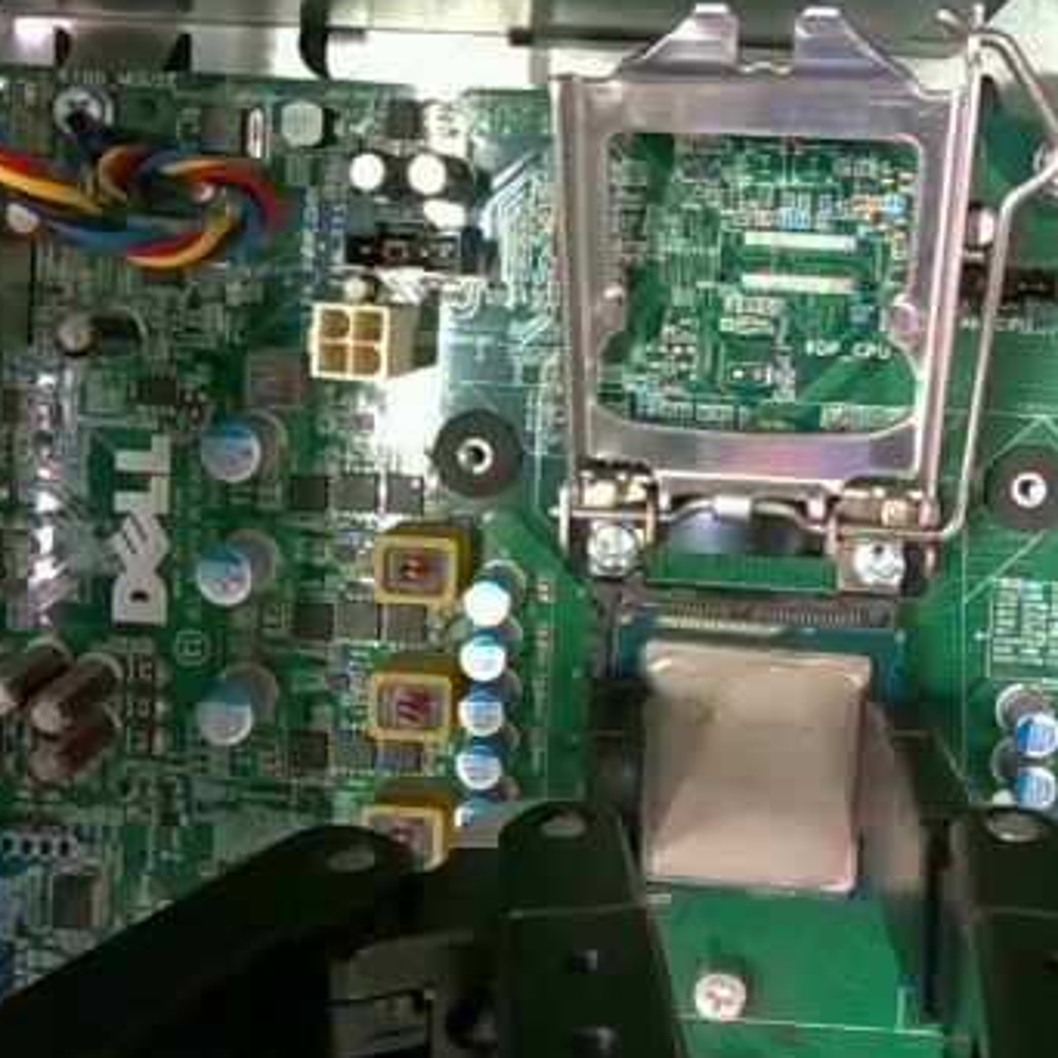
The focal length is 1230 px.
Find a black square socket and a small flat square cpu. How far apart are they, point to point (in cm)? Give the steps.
Black square socket: pixel (753, 617), depth ≈ 16.3 cm
Small flat square cpu: pixel (747, 762), depth ≈ 16.1 cm
Difference across the image ≈ 1.9 cm
Depth difference = 16.3 − 16.1 = 0.2 cm
Distance = √(difference across the image² + depth difference²) = √(1.9² + 0.2²) = 1.9 cm
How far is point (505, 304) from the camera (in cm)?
16.5
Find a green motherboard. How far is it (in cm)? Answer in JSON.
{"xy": [162, 518], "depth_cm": 16.8}
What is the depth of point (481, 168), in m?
0.164
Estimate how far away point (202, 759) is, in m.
0.170
